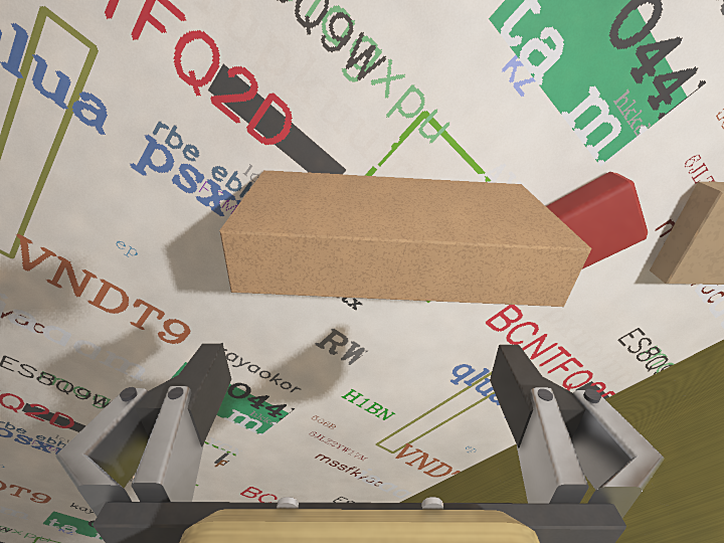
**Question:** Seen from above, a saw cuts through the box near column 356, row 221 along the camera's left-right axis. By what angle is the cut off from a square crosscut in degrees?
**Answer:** 87°

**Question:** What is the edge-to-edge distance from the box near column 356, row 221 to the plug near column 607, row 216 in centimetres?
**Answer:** 0.5 cm

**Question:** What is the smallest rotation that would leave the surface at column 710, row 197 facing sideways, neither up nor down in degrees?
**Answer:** 1°

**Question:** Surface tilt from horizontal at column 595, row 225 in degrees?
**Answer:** 0°

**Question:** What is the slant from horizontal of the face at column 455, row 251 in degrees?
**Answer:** 0°

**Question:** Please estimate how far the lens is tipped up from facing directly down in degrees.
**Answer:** 33°

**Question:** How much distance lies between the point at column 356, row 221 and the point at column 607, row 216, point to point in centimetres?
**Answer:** 14.3 cm

